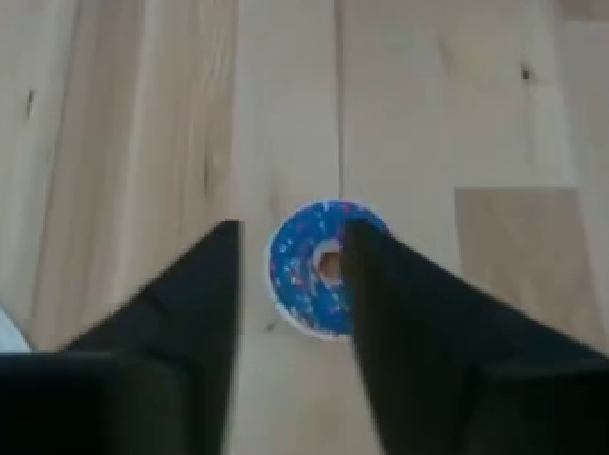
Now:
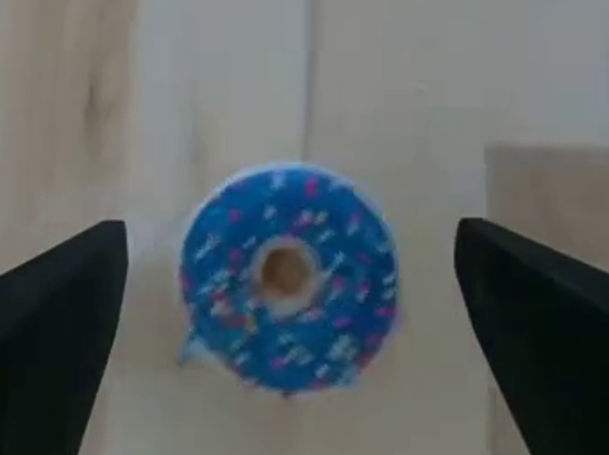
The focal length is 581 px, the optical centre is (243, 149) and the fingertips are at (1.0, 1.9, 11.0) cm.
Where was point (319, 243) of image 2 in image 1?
[351, 242]
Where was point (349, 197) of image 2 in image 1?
[367, 216]
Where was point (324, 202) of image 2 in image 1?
[352, 219]
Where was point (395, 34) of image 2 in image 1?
[392, 125]
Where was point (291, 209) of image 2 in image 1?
[334, 223]
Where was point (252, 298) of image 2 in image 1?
[313, 276]
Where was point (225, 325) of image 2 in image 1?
[299, 290]
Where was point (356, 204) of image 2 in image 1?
[370, 221]
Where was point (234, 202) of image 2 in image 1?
[301, 220]
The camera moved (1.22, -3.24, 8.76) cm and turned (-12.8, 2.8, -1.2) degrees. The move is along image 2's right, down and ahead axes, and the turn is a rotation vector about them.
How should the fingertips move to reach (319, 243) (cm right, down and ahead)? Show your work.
Same point in image 1: (351, 242)
Lens distortion: small
Corrected for the turn = (351, 242) rotated by (12.8, -2.8, 1.2) degrees = (320, 113)
Shift in y = 113 − 243 = -130 px
Pixels from centre = 113 − 149 = -36 px
Depth = (focal length × move down − pixels from centre × move ahead) / shift = (581 × (-3.24) − (-36) × 8.76) / (-130) = (-1882.44 − (-315.36)) / (-130) = -1567.08 / (-130) = 12.1 cm
Right of the camera = (x − centre x) × depth / focal length = (319 − 243) × 12.1 / 581 = 1.6 cm
Down from the camera = (y − centre y) × depth / focal length = (243 − 149) × 12.1 / 581 = 2.0 cm
Offset = (right, down, depth) − fingertips = (1.6, 2.0, 12.1) − (1.0, 1.9, 11.0) = (0.6, 0.1, 1.1) cm
Between the fingers? maybe
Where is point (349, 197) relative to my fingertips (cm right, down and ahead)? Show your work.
Same point in image 1: (367, 216)
Lens distortion: small
Corrected for the turn = (367, 216) rotated by (12.8, -2.8, 1.2) degrees = (337, 88)
Shift in y = 88 − 197 = -109 px
Pixels from centre = 88 − 149 = -61 px
Depth = (focal length × move down − pixels from centre × move ahead) / shift = (581 × (-3.24) − (-61) × 8.76) / (-109) = (-1882.44 − (-534.36)) / (-109) = -1348.08 / (-109) = 12.4 cm
Right of the camera = (x − centre x) × depth / focal length = (349 − 243) × 12.4 / 581 = 2.3 cm
Down from the camera = (y − centre y) × depth / focal length = (197 − 149) × 12.4 / 581 = 1.0 cm
Offset = (right, down, depth) − fingertips = (2.3, 1.0, 12.4) − (1.0, 1.9, 11.0) = (1.3, -0.9, 1.4) cm
Between the fingers? no
